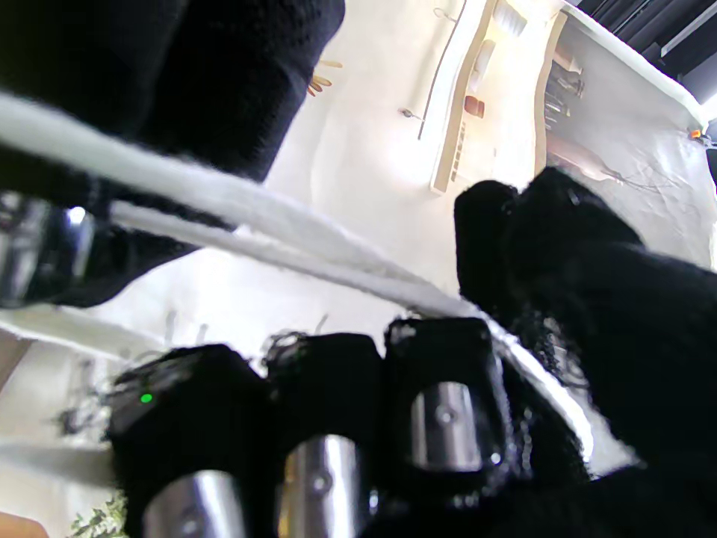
depth to the point at x=450, y=368 (m): 0.074
closer to camera (the point at x=574, y=153 vs the point at x=415, y=217): point at x=415, y=217
measured distance the point at x=225, y=459 to the point at x=574, y=153 (m): 0.897
